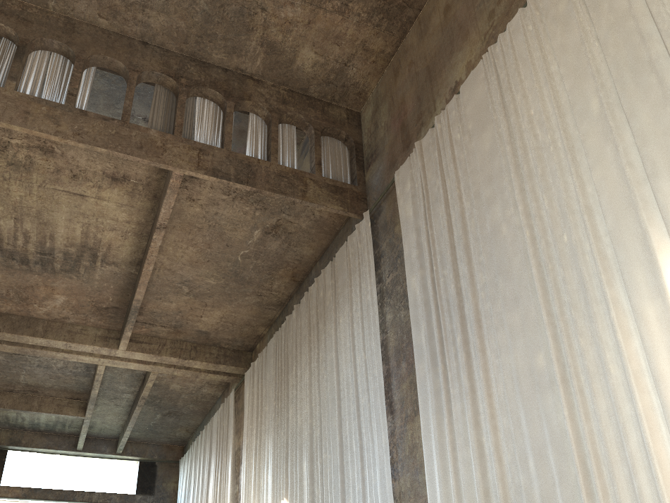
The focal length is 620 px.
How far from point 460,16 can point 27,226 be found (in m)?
9.03

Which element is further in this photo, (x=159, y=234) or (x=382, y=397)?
(x=159, y=234)

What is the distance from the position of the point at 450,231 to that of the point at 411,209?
4.41 ft

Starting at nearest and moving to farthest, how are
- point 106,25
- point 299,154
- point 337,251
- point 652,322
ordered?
point 652,322 → point 106,25 → point 337,251 → point 299,154

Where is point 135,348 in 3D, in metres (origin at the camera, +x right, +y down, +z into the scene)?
(-5.27, 2.55, 16.13)

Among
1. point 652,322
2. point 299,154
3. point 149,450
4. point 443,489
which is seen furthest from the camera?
point 149,450

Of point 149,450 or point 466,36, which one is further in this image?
point 149,450

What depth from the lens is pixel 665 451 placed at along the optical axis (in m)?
4.83

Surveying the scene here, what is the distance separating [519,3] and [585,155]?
3046mm

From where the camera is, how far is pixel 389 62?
12441 millimetres

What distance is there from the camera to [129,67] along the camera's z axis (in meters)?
11.3

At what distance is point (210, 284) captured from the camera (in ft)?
47.7

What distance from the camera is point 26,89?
10.5 m

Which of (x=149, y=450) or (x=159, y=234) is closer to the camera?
(x=159, y=234)

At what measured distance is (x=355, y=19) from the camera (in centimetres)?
1168

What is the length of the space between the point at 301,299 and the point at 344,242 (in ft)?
9.08

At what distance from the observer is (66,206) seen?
39.7ft

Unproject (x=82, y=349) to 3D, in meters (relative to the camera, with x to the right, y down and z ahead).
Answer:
(-6.57, 2.54, 15.83)

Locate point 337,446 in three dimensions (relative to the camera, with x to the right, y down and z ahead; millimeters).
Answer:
(38, 3399, 10519)

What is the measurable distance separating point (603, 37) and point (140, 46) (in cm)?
822

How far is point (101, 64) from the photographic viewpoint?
11393 mm

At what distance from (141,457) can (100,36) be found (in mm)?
17025

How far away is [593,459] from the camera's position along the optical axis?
535 cm
